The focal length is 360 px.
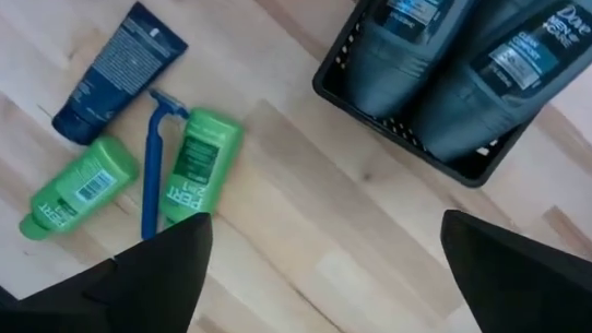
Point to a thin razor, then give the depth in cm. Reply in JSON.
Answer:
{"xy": [151, 161], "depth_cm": 24.9}

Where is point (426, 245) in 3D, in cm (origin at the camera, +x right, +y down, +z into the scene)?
(9.8, 5.9, 26.3)

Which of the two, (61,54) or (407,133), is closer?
(407,133)

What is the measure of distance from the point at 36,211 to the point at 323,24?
0.245 metres

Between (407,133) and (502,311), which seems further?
(407,133)

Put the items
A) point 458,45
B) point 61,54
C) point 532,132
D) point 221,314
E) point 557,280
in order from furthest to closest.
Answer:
point 221,314 → point 61,54 → point 532,132 → point 458,45 → point 557,280

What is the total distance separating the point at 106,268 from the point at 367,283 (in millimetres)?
235

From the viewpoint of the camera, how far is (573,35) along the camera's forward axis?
15.8cm

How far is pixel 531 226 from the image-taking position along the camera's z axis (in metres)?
0.253

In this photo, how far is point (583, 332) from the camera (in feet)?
0.211

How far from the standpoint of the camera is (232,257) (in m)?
0.280

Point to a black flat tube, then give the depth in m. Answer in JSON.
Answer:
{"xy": [118, 69], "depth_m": 0.242}

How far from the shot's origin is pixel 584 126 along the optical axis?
236 mm

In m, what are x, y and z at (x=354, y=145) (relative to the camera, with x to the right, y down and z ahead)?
(0.042, -0.015, 0.254)

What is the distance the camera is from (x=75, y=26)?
0.256 meters

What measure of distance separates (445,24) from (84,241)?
0.986ft

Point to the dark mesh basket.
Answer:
(336,69)

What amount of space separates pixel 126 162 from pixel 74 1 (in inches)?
4.64

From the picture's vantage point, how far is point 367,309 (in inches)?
10.96

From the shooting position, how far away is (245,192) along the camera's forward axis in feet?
0.881
